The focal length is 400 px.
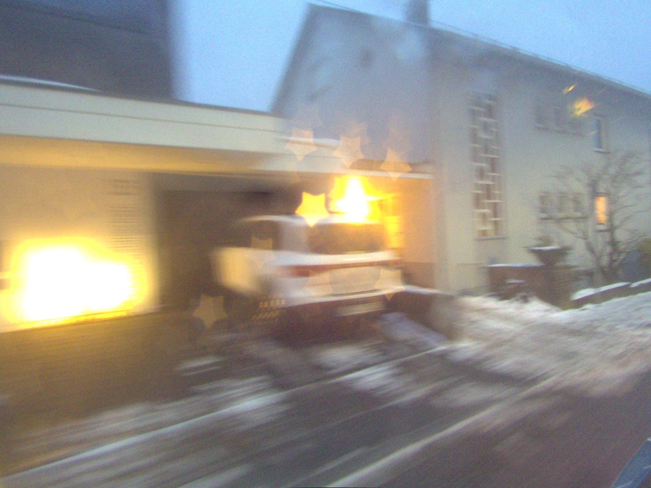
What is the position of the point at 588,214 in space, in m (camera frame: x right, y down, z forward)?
(7.42, -0.81, 11.17)

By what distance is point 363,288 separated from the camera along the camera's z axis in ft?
17.5

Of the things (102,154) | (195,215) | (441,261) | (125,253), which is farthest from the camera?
(441,261)

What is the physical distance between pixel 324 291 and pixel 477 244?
7144 mm

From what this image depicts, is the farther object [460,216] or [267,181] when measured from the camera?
[460,216]

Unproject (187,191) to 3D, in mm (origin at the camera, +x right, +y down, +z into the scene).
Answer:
(-3181, -1176, 9428)

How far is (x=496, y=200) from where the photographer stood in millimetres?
11644

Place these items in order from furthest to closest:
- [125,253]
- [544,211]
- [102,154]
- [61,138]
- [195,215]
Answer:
[544,211], [195,215], [125,253], [102,154], [61,138]

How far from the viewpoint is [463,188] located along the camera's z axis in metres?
10.6

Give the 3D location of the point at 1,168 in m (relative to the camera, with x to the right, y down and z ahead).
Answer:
(-4.68, -1.05, 5.95)

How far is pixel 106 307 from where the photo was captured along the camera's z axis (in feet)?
21.4

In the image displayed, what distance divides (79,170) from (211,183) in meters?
2.68

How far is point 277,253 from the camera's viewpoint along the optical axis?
562cm

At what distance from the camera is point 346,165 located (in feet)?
28.8

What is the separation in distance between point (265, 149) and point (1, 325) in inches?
178

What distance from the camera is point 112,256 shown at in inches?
262

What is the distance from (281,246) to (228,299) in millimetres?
2985

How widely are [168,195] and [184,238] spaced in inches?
39.0

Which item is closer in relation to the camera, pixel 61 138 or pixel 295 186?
pixel 61 138

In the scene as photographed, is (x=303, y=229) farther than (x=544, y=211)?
No

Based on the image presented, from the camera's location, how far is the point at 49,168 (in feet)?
20.5

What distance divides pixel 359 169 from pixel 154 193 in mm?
4605

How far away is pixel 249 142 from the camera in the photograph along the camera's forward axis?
5690 mm
